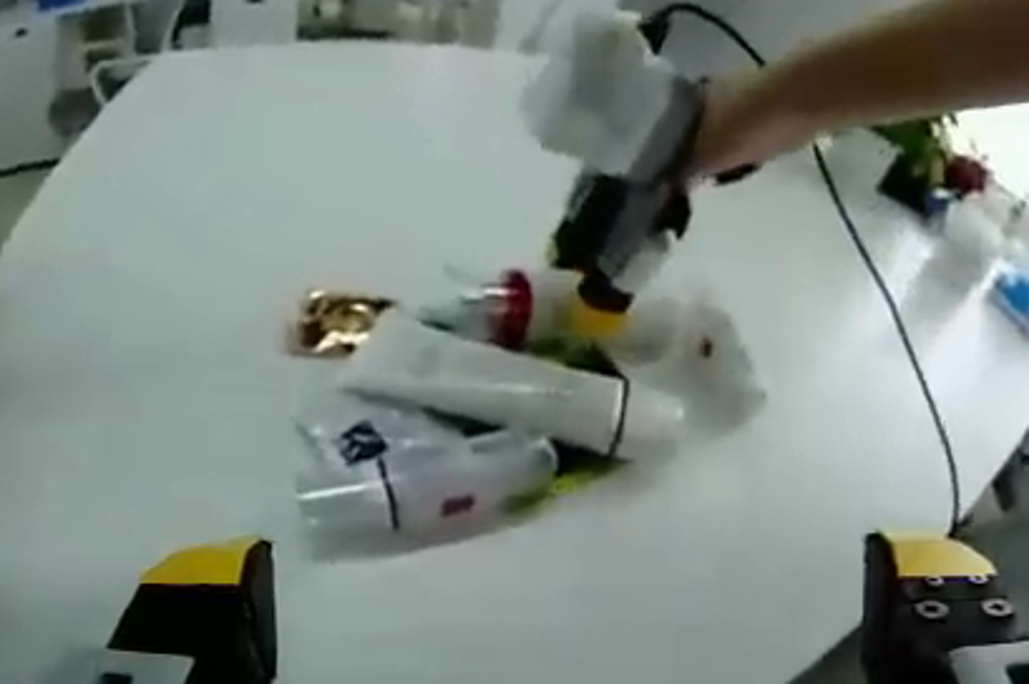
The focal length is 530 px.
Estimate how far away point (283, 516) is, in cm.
21.9
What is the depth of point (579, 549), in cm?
24.6
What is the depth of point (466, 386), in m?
0.286
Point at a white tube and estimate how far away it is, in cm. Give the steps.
Pixel: (418, 365)
Edges: (363, 348), (681, 427)
Size in the image = √((681 − 363)² + (427 − 348)²) = 328 px
True size ≈ 19.0 cm
Depth = focal length × true size / size in the image = 530 × 19.0 / 328 = 30.7 cm
